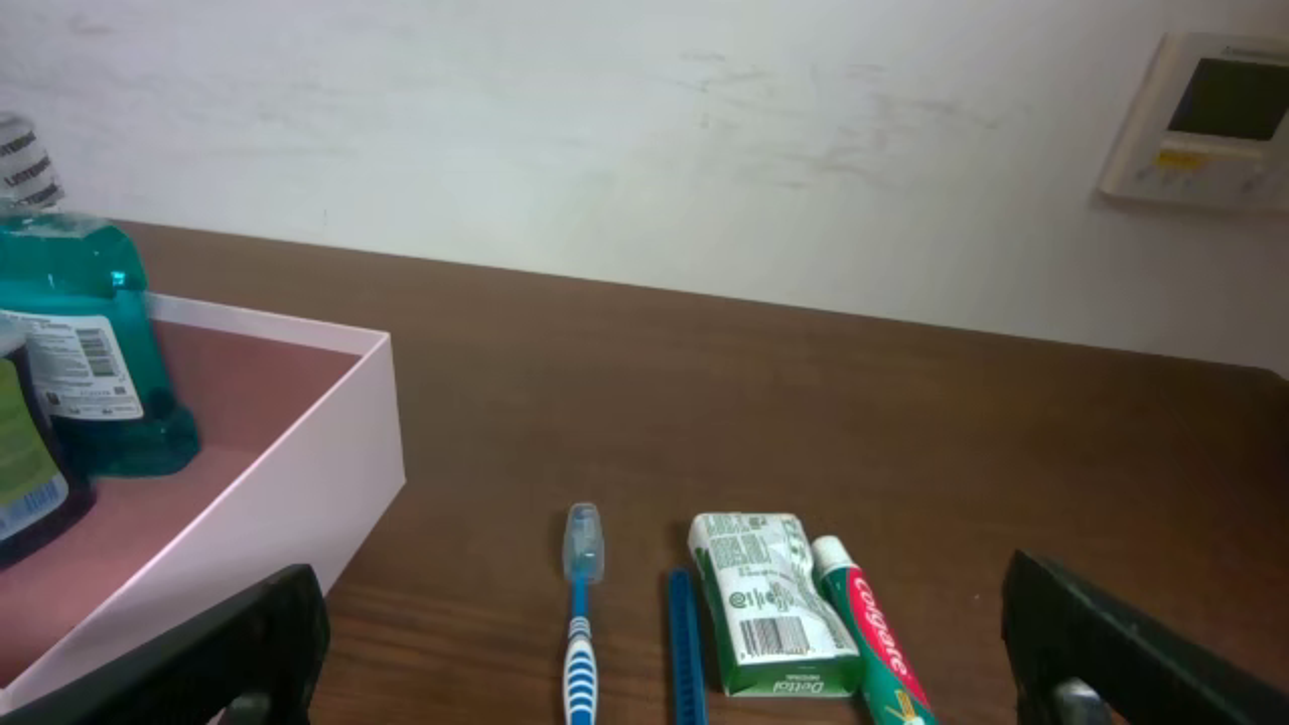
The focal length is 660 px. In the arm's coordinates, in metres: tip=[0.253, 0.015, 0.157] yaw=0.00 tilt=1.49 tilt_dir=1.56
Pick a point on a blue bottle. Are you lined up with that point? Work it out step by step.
Blue bottle: at (73, 280)
Where the gripper would land if lowered straight down: below the image
Offset right in the image ≈ -0.238 m
Offset up in the image ≈ 0.191 m
Image right, in the arm's axes = (cos(yaw), sin(yaw)) = (cos(0.00), sin(0.00)) = (1.000, 0.000)
Image up, in the arm's axes = (-sin(yaw), cos(yaw)) = (0.000, 1.000)
Move = offset right × image right + offset up × image up = -0.238 × (1.000, 0.000) + 0.191 × (0.000, 1.000) = (-0.238, 0.191) m
New position = tip + move = (0.253, 0.015) + (-0.238, 0.191) = (0.015, 0.206) m
Length of the move = √((-0.238)² + 0.191²) = 0.305 m
Lined up (within 0.02 m)? 0.305 ≥ 0.02, so no
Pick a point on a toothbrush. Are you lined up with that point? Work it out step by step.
Toothbrush: at (585, 540)
Where the gripper would land if lowered straight down: below the image
Offset right in the image ≈ -0.011 m
Offset up in the image ≈ 0.159 m
Image right, in the arm's axes = (cos(yaw), sin(yaw)) = (cos(0.00), sin(0.00)) = (1.000, 0.000)
Image up, in the arm's axes = (-sin(yaw), cos(yaw)) = (0.000, 1.000)
Move = offset right × image right + offset up × image up = -0.011 × (1.000, 0.000) + 0.159 × (0.000, 1.000) = (-0.011, 0.159) m
New position = tip + move = (0.253, 0.015) + (-0.011, 0.159) = (0.242, 0.174) m
Length of the move = √((-0.011)² + 0.159²) = 0.159 m
Lined up (within 0.02 m)? 0.159 ≥ 0.02, so no
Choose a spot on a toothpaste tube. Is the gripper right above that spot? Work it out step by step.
Toothpaste tube: at (893, 691)
Where the gripper would land if lowered straight down: below the image
Offset right in the image ≈ 0.115 m
Offset up in the image ≈ 0.093 m
Image right, in the arm's axes = (cos(yaw), sin(yaw)) = (cos(0.00), sin(0.00)) = (1.000, 0.000)
Image up, in the arm's axes = (-sin(yaw), cos(yaw)) = (0.000, 1.000)
Move = offset right × image right + offset up × image up = 0.115 × (1.000, 0.000) + 0.093 × (0.000, 1.000) = (0.115, 0.093) m
New position = tip + move = (0.253, 0.015) + (0.115, 0.093) = (0.368, 0.108) m
Length of the move = √(0.115² + 0.093²) = 0.148 m
Lined up (within 0.02 m)? 0.148 ≥ 0.02, so no
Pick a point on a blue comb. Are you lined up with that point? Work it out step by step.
Blue comb: at (681, 613)
Where the gripper would land if lowered straight down: below the image
Offset right in the image ≈ 0.035 m
Offset up in the image ≈ 0.132 m
Image right, in the arm's axes = (cos(yaw), sin(yaw)) = (cos(0.00), sin(0.00)) = (1.000, 0.000)
Image up, in the arm's axes = (-sin(yaw), cos(yaw)) = (0.000, 1.000)
Move = offset right × image right + offset up × image up = 0.035 × (1.000, 0.000) + 0.132 × (0.000, 1.000) = (0.035, 0.132) m
New position = tip + move = (0.253, 0.015) + (0.035, 0.132) = (0.288, 0.147) m
Length of the move = √(0.035² + 0.132²) = 0.137 m
Lined up (within 0.02 m)? 0.137 ≥ 0.02, so no
